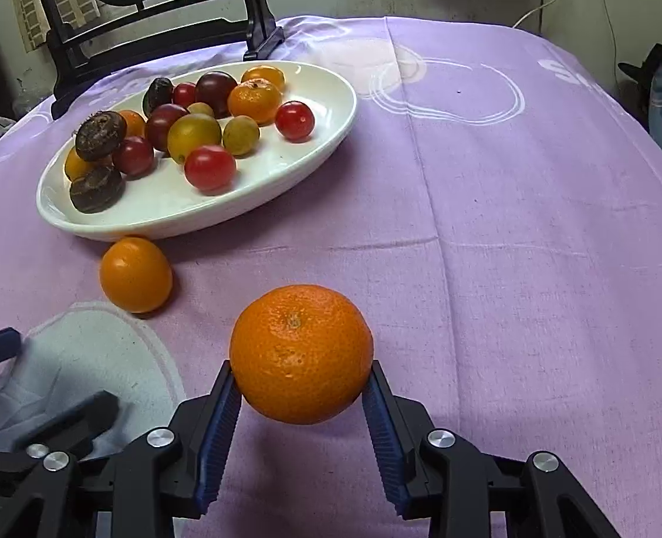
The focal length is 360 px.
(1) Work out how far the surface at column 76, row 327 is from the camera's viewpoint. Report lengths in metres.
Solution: Roughly 0.17 metres from the viewpoint.
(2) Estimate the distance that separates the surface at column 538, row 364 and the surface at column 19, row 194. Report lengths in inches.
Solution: I get 18 inches.
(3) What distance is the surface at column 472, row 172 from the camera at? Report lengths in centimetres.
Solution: Close to 22 centimetres.
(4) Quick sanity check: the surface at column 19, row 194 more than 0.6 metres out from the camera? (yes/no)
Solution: No.
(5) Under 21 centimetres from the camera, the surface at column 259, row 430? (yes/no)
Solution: Yes.
